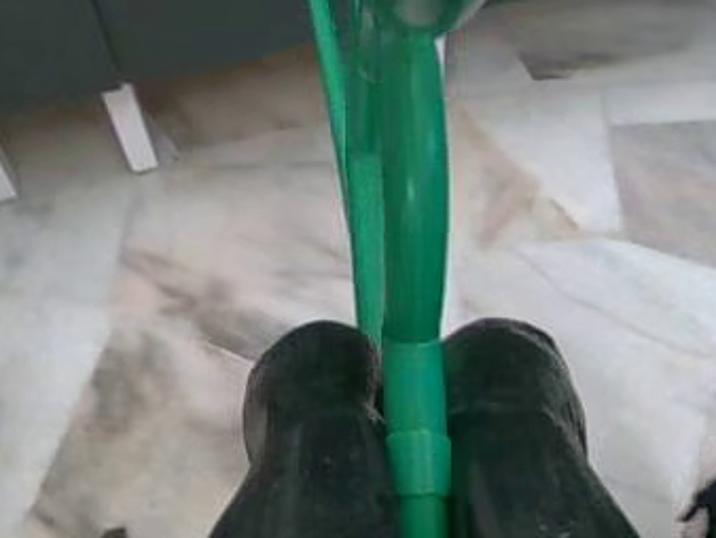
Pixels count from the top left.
Q1. Pixel (310, 229) is how far from the camera? Use cm. Format: JSON
A1. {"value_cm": 109.5}

Q2. Which has the larger depth value, pixel (138, 45) or pixel (155, 200)? Format: JSON
A2. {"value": "pixel (155, 200)"}

Q3. Estimate the distance from the camera to pixel (524, 128). Use cm. Format: JSON
A3. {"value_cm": 117.7}

Q4. Is it pixel (426, 223) or pixel (272, 314) that's closer to the camera? Format: JSON
A4. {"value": "pixel (426, 223)"}

